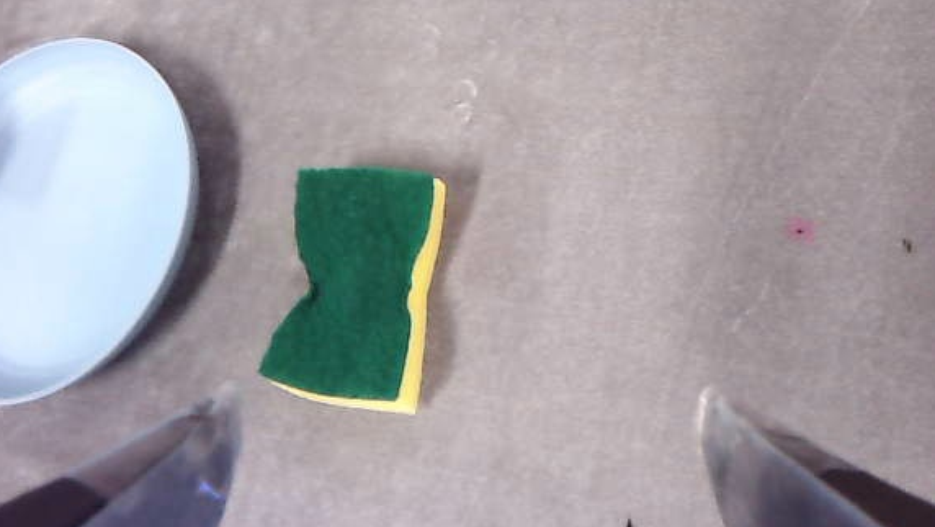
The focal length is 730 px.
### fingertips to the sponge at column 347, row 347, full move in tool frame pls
left: 54 millimeters, down: 70 millimeters, forward: 171 millimeters

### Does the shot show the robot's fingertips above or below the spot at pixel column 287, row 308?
below

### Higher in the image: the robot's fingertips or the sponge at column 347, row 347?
the sponge at column 347, row 347

